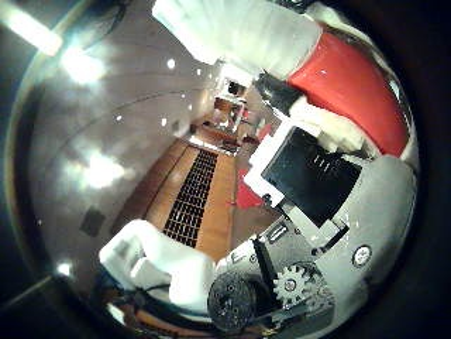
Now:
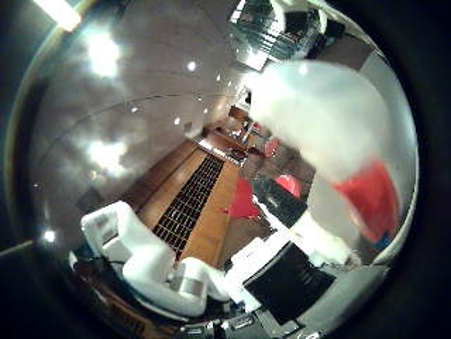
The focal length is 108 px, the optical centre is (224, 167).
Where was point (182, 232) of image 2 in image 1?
[190, 232]
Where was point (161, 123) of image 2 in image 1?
[150, 126]
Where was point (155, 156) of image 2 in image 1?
[148, 161]
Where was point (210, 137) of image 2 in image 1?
[199, 133]
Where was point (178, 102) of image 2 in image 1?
[162, 102]
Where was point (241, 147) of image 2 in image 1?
[231, 137]
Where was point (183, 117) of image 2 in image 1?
[170, 117]
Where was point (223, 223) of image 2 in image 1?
[228, 216]
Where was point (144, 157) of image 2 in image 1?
[139, 164]
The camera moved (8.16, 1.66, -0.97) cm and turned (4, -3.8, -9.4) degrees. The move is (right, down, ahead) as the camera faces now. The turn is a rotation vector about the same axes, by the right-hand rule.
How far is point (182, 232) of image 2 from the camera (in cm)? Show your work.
Match in image 1: (190, 232)
Lens distortion: too large to triangulate
Depth by eye: about 223.1 cm
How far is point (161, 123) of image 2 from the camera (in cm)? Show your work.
Match in image 1: (150, 126)
Lens distortion: too large to triangulate
Depth by eye: about 259.3 cm
